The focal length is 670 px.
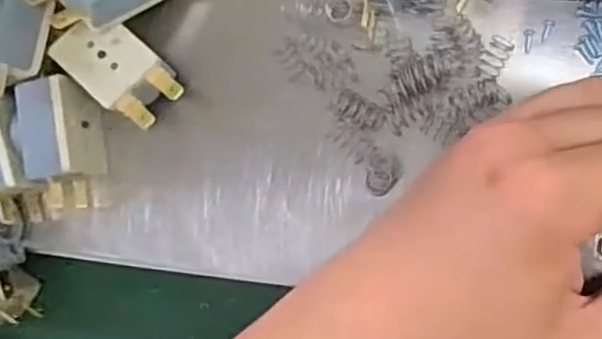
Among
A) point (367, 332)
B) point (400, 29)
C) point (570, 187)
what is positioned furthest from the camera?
point (400, 29)

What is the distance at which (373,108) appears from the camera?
263mm

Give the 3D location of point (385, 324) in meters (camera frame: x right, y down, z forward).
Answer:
(0.026, 0.045, 0.203)

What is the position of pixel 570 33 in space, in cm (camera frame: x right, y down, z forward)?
(10.7, -5.4, 25.1)

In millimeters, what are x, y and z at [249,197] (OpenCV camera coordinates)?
(-19, 10, 281)

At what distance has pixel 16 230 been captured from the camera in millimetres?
297

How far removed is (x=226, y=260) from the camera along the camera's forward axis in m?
0.282

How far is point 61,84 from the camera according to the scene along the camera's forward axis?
0.276m

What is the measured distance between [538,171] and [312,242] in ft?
0.367

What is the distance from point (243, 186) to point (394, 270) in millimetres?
93

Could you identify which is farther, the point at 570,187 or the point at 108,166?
the point at 108,166

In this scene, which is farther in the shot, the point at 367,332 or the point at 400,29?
the point at 400,29

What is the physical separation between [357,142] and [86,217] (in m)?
0.113

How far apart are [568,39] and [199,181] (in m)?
0.160

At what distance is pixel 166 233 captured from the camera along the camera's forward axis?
29.0 centimetres

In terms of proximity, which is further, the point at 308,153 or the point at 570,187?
the point at 308,153

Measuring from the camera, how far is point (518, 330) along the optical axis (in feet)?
0.626

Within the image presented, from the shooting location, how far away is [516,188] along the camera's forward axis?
0.596ft

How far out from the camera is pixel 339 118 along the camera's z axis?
0.268 metres

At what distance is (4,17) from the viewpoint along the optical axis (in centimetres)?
27.1

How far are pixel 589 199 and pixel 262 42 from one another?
155 mm

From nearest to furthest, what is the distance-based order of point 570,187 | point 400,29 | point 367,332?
point 570,187 → point 367,332 → point 400,29

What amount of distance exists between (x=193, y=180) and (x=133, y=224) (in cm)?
2.8
